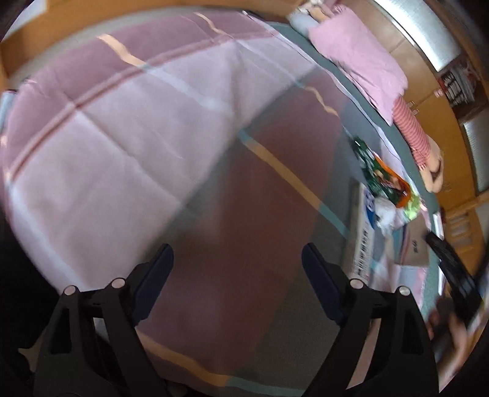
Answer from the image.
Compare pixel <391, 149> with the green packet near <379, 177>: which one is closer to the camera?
the green packet near <379, 177>
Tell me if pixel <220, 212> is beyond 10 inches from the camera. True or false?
false
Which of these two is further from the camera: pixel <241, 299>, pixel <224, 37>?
pixel <224, 37>
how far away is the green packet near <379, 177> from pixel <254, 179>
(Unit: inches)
9.3 inches
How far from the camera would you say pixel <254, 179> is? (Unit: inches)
6.9 inches
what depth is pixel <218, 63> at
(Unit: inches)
8.6 inches
